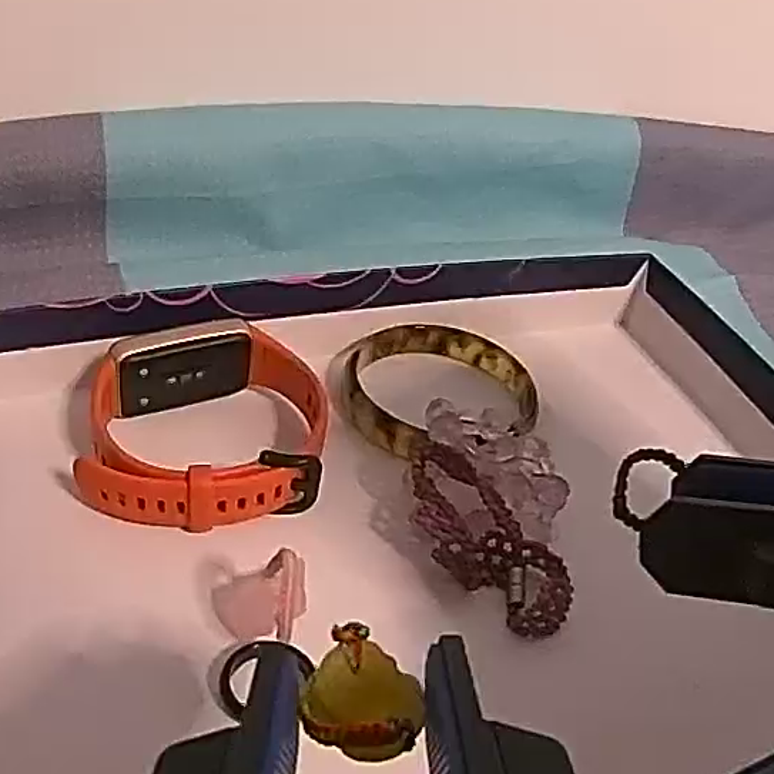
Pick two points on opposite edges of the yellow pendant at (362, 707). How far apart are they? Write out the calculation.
Actual size ≈ 1.5 cm
Edge pixels: (340, 749), (389, 657)
Apparent size = √((389 − 340)² + (749 − 657)²) = 104 px
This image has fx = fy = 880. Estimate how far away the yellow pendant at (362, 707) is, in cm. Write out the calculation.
Distance = focal length × actual size / apparent size = 880 × 1.5 / 104 = 12.7 cm
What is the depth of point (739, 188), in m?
0.437
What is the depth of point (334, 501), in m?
0.239
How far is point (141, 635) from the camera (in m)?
0.197
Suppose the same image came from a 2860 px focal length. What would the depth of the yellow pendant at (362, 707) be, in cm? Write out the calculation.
Distance = focal length × actual size / apparent size = 2860 × 1.5 / 104 = 41.2 cm
